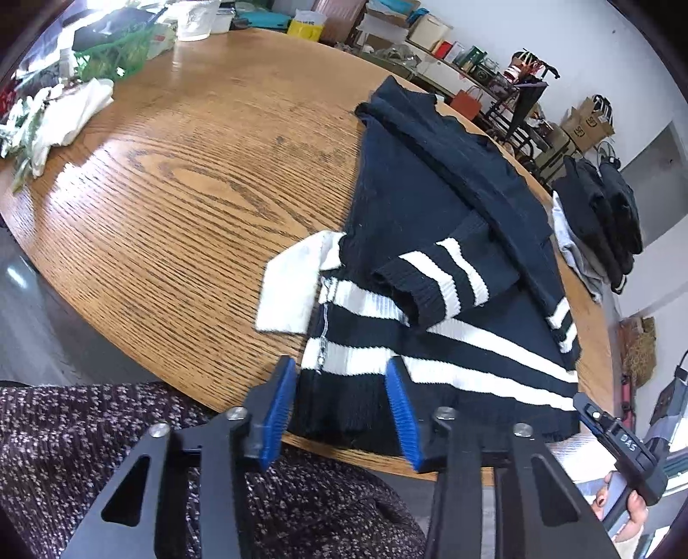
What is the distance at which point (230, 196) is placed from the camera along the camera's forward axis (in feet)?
0.508

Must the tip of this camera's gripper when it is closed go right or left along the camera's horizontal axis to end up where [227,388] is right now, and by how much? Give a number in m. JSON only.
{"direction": "left", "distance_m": 0.054}

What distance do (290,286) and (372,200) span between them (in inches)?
3.95

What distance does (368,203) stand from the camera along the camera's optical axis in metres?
0.192

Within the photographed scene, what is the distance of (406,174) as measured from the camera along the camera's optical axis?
0.759 ft

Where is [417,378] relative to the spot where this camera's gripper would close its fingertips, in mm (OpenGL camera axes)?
(46, -15, -15)

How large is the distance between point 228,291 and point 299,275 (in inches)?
1.60

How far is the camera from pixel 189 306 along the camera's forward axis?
0.392 ft

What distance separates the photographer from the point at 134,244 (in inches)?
4.64

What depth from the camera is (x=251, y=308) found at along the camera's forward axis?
0.436ft

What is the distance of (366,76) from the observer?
36.0 cm

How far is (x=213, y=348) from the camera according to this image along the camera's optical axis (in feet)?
0.384

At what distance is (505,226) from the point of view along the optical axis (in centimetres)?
23.6

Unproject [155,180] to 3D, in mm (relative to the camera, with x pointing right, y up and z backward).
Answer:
(-129, 79, -138)

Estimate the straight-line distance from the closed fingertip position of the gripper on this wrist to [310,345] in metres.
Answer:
0.017

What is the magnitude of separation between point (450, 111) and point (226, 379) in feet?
2.091

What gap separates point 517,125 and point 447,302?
2.216 metres

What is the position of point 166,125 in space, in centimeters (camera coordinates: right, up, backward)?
(-15.5, 15.0, -16.0)

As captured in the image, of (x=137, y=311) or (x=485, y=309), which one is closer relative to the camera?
(x=137, y=311)

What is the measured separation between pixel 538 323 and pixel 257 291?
0.270 meters

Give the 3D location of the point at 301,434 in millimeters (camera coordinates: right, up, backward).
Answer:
(-19, -68, -115)

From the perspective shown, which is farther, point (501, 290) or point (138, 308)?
point (501, 290)

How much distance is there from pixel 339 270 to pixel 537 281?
22.4cm

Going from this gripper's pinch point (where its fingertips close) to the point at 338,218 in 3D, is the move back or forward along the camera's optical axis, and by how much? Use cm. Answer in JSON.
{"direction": "forward", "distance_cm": 5.0}

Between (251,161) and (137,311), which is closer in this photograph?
(137,311)

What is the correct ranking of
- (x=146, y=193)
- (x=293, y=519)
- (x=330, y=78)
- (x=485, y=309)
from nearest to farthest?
1. (x=293, y=519)
2. (x=146, y=193)
3. (x=485, y=309)
4. (x=330, y=78)

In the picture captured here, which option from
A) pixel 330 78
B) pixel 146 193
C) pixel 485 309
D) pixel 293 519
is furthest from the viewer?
pixel 330 78
